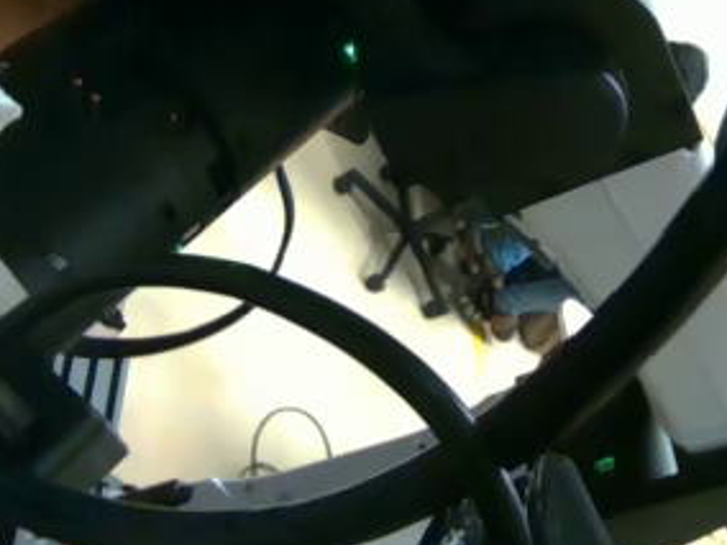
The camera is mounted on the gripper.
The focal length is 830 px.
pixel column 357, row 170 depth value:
2.980 m
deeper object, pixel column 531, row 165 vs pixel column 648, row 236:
pixel column 648, row 236
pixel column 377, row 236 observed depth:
2.904 m
